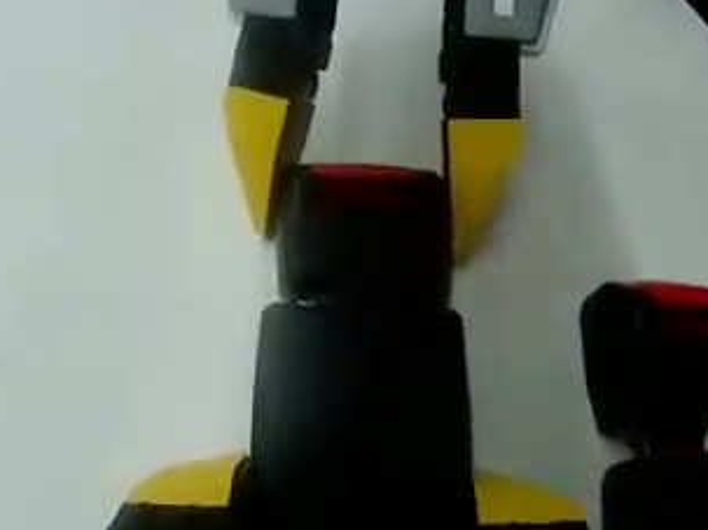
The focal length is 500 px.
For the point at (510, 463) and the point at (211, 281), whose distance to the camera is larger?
The point at (211, 281) is further away.
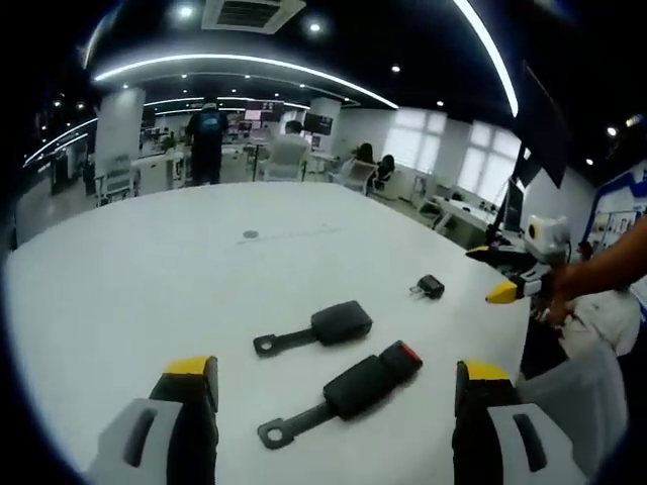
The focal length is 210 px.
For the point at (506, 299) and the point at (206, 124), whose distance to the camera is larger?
The point at (206, 124) is further away.
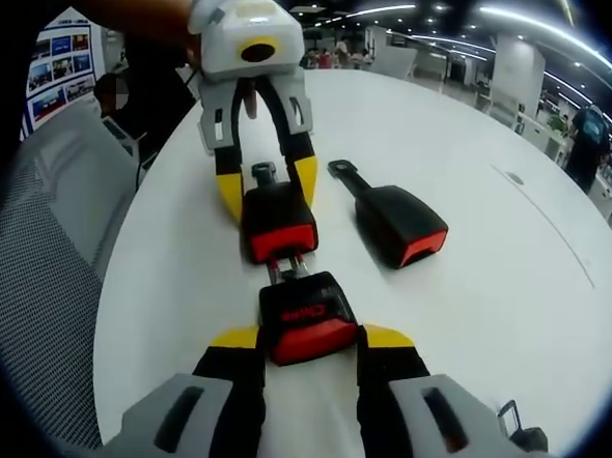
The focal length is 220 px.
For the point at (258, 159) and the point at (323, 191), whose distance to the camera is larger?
The point at (258, 159) is further away.
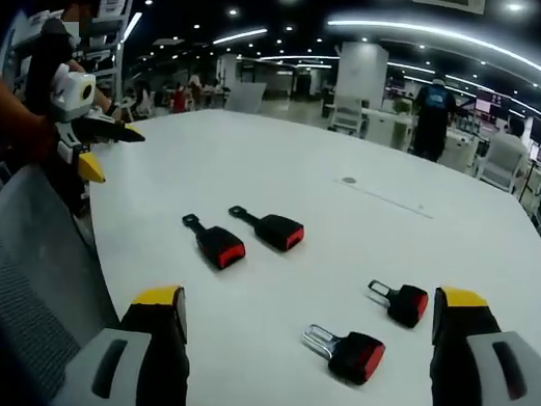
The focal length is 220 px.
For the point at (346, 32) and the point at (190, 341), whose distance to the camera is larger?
The point at (346, 32) is further away.
